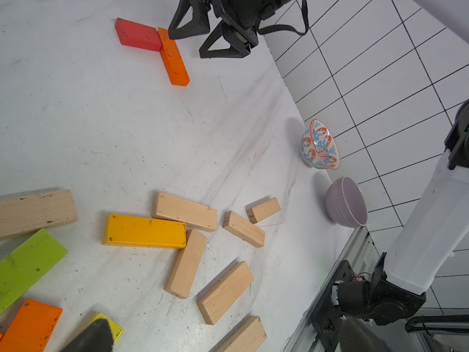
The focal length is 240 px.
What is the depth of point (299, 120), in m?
0.640
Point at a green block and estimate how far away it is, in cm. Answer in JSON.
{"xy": [8, 279], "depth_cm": 18.5}
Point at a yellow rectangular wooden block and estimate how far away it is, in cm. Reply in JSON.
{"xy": [129, 230], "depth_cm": 25.4}
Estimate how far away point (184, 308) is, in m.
0.282
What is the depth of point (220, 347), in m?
0.291
